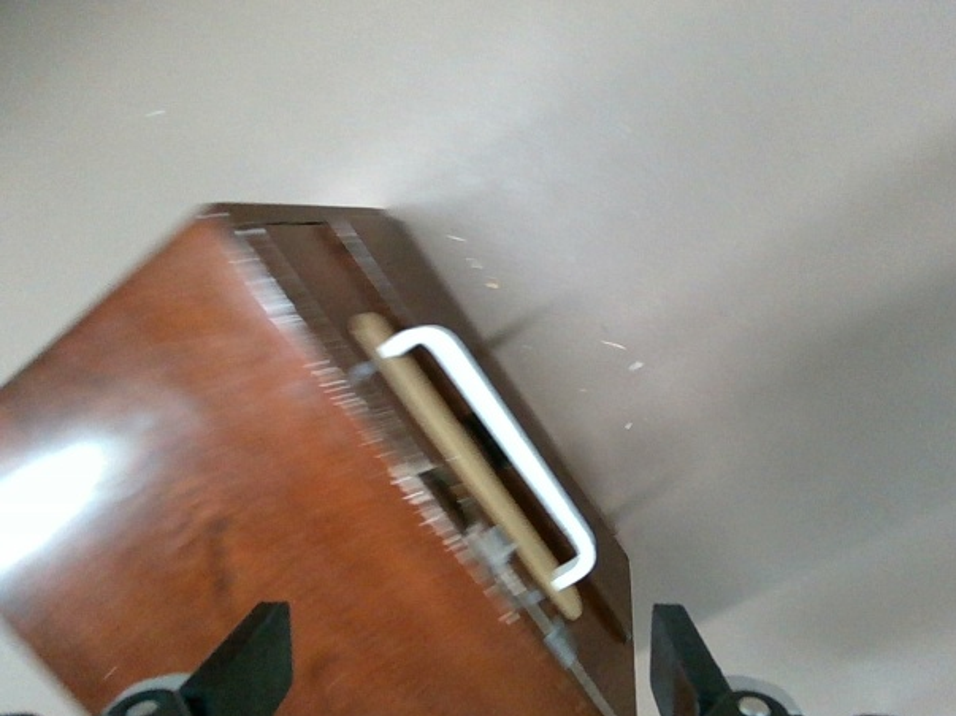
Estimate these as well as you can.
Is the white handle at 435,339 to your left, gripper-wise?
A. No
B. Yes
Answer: B
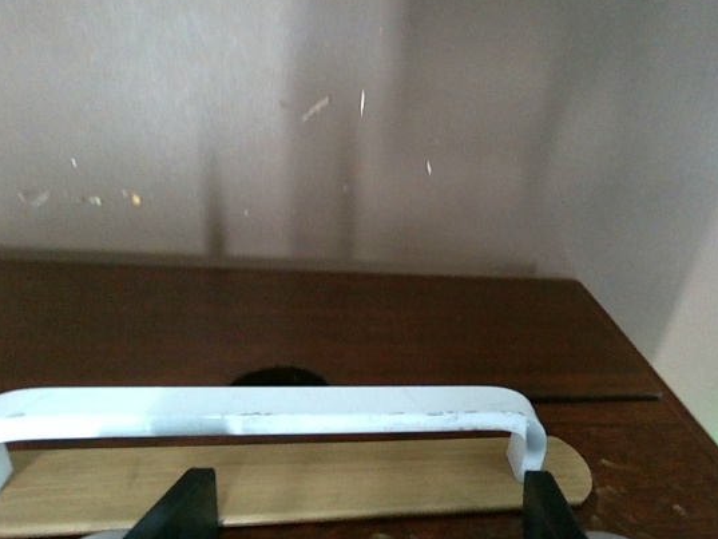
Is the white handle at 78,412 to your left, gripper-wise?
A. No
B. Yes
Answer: B
